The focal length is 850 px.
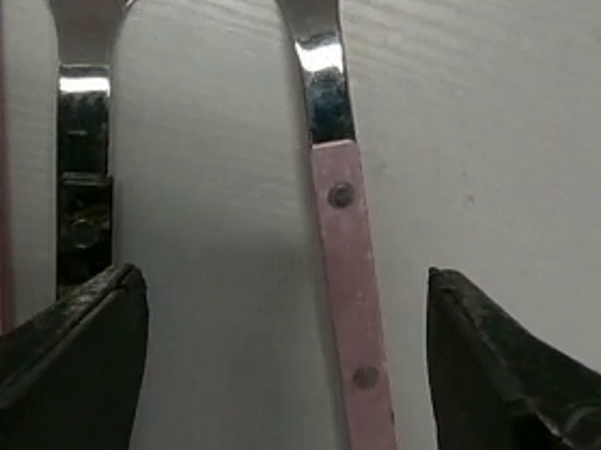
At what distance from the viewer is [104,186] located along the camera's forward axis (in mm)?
188

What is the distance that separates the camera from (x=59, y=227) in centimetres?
18.8

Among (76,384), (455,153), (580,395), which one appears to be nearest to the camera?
(580,395)

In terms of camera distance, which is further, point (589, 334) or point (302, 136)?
point (589, 334)

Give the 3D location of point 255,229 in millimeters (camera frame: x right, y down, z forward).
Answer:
(-11, 1, 204)

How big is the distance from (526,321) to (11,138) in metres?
0.135

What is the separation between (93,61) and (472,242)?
0.102 meters

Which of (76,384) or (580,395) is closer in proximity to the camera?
(580,395)

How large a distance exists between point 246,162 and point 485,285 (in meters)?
0.069

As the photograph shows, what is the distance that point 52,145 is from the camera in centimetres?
19.3

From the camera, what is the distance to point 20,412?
9.1 cm

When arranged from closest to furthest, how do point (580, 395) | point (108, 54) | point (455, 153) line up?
point (580, 395) < point (108, 54) < point (455, 153)

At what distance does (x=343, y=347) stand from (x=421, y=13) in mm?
82

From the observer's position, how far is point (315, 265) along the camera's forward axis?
209 millimetres

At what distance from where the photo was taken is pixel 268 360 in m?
0.212

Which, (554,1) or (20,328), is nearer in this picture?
(20,328)

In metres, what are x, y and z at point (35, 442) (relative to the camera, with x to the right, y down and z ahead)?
(-0.030, 0.024, 0.096)

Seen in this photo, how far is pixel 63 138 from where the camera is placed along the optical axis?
186mm

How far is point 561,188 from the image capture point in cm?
21.3

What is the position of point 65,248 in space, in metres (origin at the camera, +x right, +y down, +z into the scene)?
(-0.052, 0.005, 0.189)

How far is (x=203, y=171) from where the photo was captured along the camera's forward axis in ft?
0.654

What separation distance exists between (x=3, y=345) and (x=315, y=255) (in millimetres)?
111
